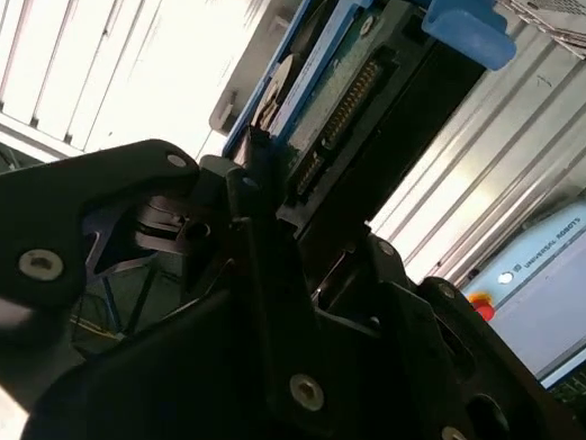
Is it pixel 33,47 or the disk at 340,115 that's farther from the camera? -> pixel 33,47
From the camera's point of view, is pixel 23,18 or pixel 144,384 farther away? -> pixel 23,18
Relative to the camera, is pixel 197,101 farther off than pixel 125,244? -> yes
Need depth of pixel 23,122 from the camera. Report lengths in inches. -> 18.9 inches
what depth is pixel 452,429 at
Report lengths in inches. -> 2.9 inches
